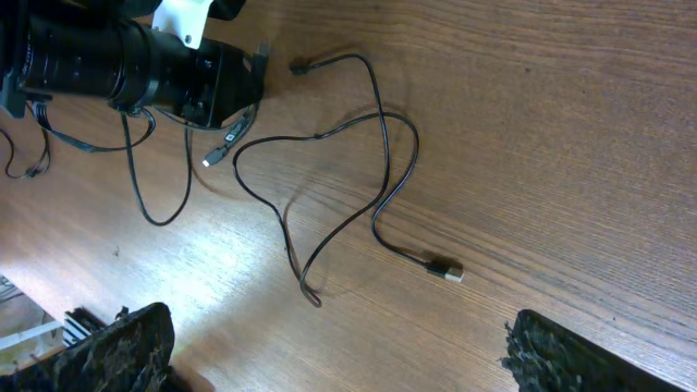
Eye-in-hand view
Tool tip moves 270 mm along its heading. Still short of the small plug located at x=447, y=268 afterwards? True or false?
false
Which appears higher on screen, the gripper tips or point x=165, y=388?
the gripper tips
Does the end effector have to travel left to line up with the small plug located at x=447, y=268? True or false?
false
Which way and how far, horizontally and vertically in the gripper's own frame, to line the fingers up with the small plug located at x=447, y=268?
right: 86 mm, down: 111 mm
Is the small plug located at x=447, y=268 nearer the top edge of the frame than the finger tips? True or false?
true
